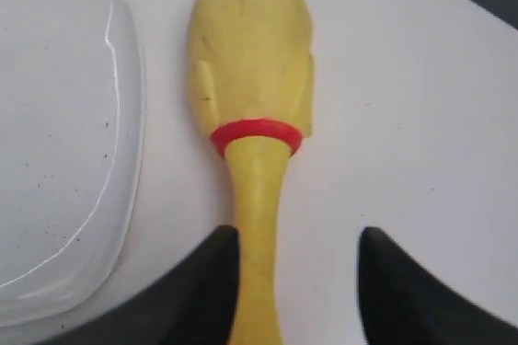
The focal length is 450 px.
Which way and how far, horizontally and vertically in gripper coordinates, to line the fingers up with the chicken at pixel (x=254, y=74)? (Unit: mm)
22 millimeters left; 27 millimeters up
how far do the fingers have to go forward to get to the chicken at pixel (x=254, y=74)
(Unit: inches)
6.1 inches
